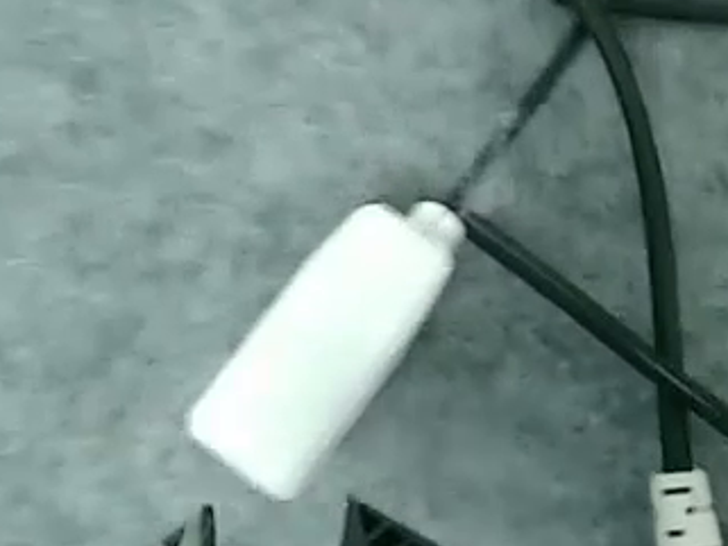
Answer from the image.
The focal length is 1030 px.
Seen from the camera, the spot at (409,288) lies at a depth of 0.14 m.
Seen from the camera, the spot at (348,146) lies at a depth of 0.17 m.
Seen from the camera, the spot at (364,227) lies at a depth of 0.15 m.
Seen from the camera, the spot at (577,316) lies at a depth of 0.17 m.
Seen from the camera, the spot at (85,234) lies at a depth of 0.17 m.
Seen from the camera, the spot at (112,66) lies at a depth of 0.17 m.
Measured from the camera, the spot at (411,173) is 0.17 m away.
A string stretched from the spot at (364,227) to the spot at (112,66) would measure 0.06 m.
